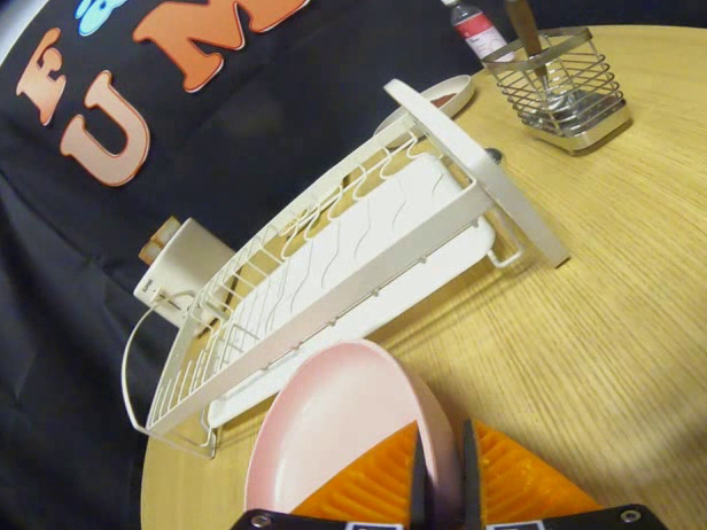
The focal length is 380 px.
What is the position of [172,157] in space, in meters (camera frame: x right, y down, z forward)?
(-0.452, -0.290, 0.805)

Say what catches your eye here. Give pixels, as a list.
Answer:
- pink plate [328,429]
- dish rack [340,269]
- wire basket [569,91]
- spoon [525,33]

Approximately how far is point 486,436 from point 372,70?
2.584 ft

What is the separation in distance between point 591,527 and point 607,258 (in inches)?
6.95

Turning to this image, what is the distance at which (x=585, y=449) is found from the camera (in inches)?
4.79

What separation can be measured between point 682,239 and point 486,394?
5.88 inches

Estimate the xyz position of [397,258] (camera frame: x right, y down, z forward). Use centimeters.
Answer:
(2.3, -0.4, 19.3)

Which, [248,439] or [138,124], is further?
[138,124]

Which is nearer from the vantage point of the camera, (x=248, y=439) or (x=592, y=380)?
(x=592, y=380)

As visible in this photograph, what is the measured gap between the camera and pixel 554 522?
5.6 centimetres

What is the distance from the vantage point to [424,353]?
23.7 cm

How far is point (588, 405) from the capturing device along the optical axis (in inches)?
5.33

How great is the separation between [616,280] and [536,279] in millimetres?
53

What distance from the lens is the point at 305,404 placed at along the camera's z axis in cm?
25.3

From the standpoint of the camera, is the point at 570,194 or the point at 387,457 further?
the point at 570,194

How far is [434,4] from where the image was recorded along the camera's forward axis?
58.8 cm

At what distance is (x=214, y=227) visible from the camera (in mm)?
926

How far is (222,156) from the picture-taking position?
812mm
